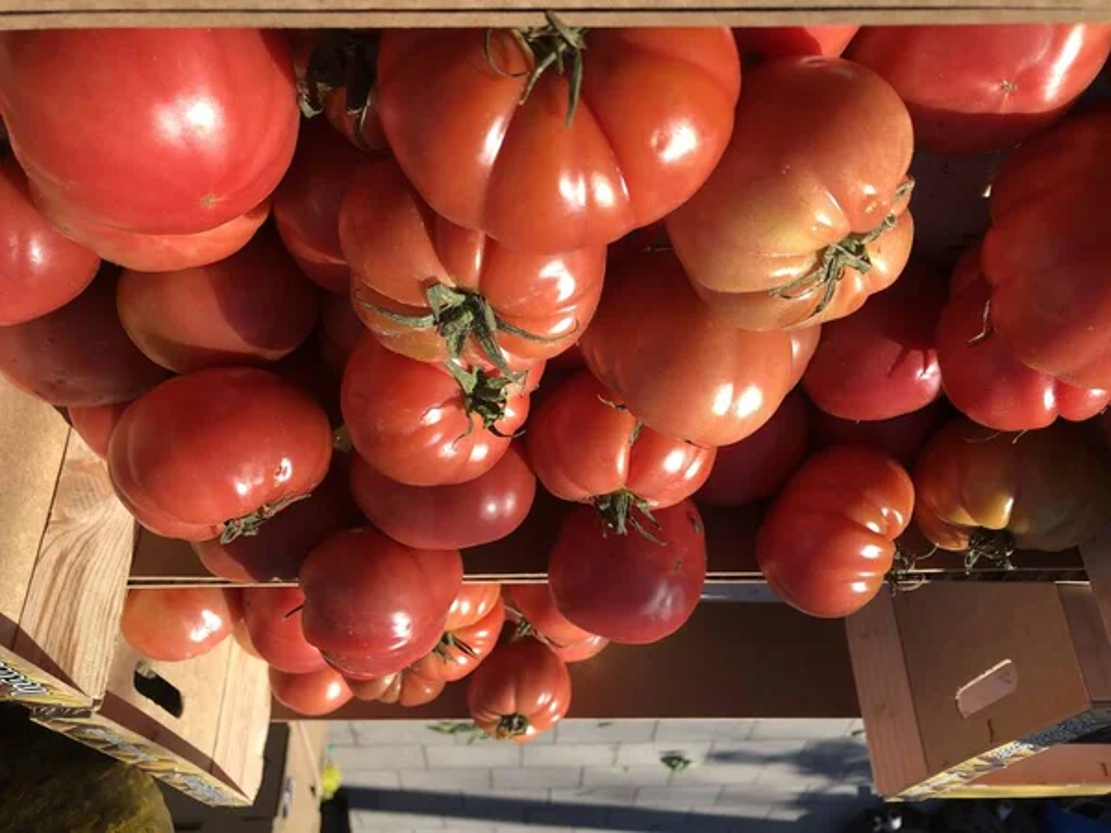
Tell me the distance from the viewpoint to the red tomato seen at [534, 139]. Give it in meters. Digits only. 0.368
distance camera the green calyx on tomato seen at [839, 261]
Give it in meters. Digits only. 0.410
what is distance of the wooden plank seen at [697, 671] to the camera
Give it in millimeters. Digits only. 900
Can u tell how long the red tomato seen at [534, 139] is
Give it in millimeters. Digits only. 99
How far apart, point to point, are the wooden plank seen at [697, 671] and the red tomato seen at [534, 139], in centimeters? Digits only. 60.0
